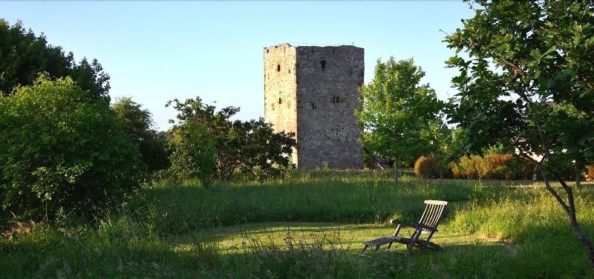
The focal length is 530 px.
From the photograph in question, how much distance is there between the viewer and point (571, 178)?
25.8m

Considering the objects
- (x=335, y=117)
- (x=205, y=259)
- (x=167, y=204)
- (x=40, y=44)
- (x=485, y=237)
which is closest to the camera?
(x=205, y=259)

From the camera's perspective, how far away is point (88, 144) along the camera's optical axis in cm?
1053

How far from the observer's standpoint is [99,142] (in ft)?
34.8

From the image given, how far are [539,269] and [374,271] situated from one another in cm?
199

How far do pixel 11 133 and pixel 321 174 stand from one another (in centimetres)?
1320

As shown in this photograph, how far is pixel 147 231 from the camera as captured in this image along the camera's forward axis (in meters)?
8.16

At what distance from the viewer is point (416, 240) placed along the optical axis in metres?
7.40

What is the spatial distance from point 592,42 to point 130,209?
26.8ft

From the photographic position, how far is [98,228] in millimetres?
8711

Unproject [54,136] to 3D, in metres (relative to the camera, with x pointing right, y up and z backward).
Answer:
(-4.72, 0.07, -10.27)

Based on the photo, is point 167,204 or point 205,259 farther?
point 167,204

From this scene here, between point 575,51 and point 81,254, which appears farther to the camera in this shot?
point 81,254

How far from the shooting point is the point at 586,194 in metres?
12.6

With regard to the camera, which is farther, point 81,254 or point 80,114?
point 80,114

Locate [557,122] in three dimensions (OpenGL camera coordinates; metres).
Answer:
(2.32, 0.16, -4.70)

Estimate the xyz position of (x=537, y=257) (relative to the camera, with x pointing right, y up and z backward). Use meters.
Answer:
(2.86, -1.41, -6.27)

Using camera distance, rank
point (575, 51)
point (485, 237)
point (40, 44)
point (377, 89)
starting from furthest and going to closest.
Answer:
point (377, 89) → point (40, 44) → point (485, 237) → point (575, 51)

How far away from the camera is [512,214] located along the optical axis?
955 cm

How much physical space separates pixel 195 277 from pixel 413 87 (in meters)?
22.1

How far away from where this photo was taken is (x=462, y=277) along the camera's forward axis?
19.0 feet

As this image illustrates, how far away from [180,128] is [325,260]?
13775mm

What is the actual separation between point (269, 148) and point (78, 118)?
10401 mm
